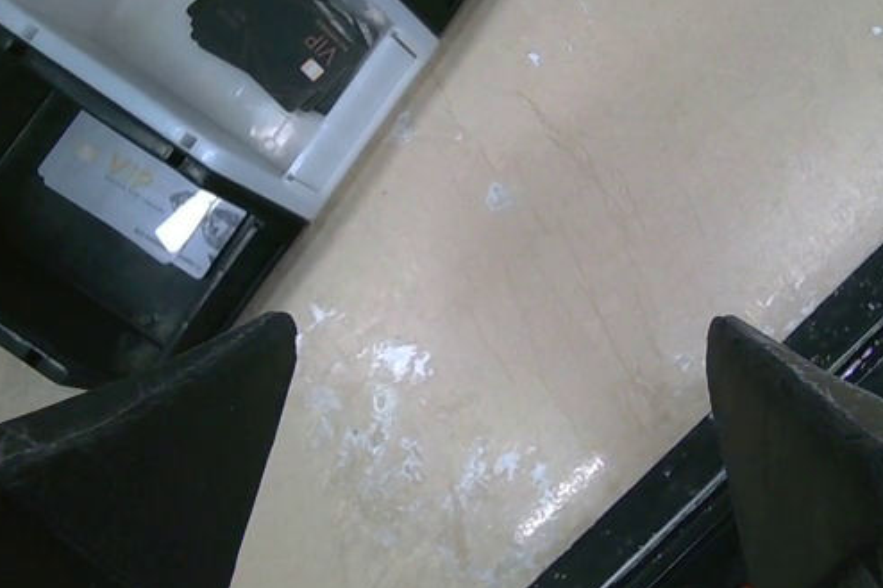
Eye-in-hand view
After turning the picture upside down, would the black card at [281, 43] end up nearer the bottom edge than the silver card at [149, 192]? yes
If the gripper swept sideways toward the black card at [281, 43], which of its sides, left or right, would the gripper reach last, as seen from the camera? left
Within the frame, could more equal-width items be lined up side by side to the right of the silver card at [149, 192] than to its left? yes
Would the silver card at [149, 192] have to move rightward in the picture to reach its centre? yes
